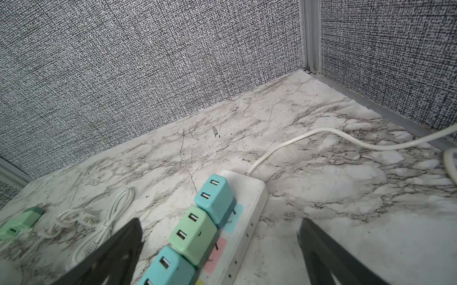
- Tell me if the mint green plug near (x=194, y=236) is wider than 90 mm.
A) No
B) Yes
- A
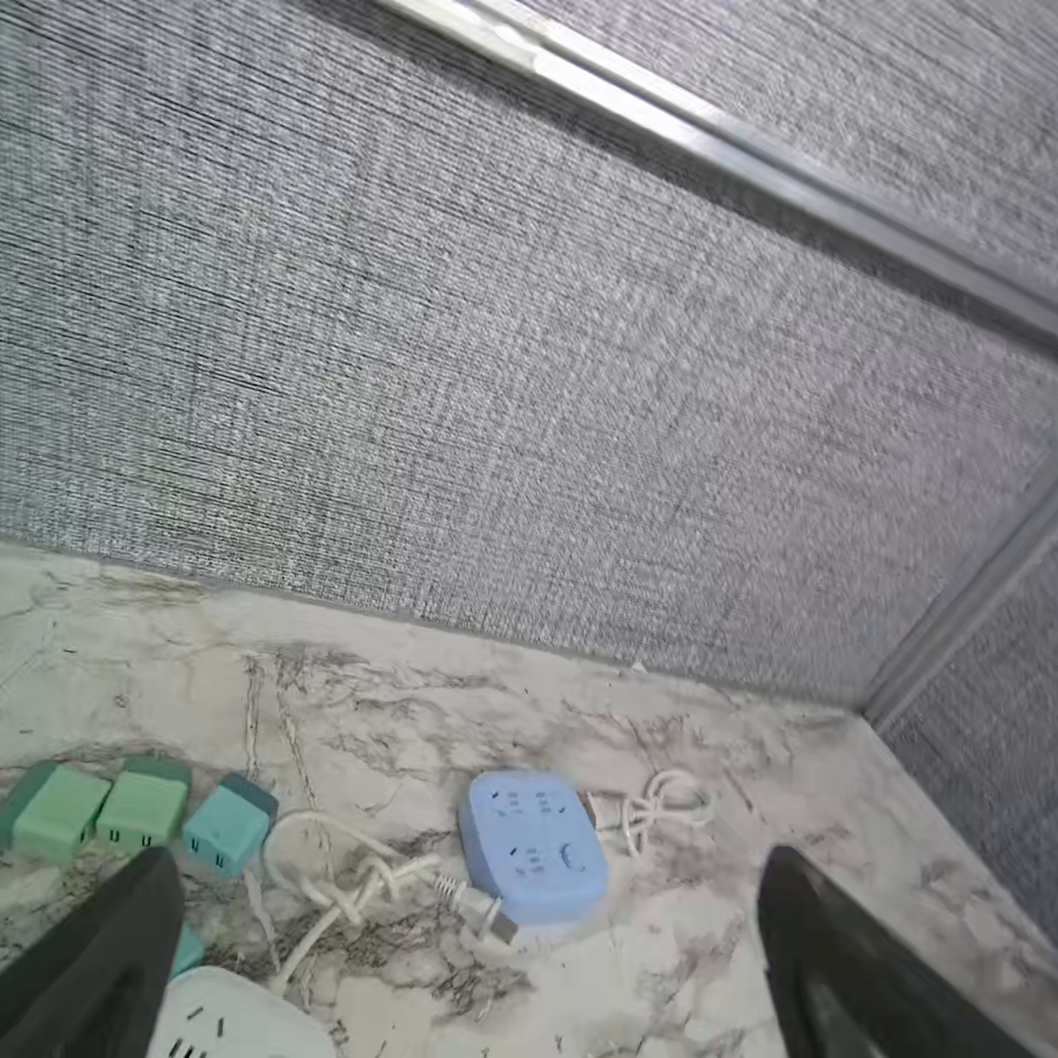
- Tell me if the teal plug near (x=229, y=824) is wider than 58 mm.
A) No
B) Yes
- A
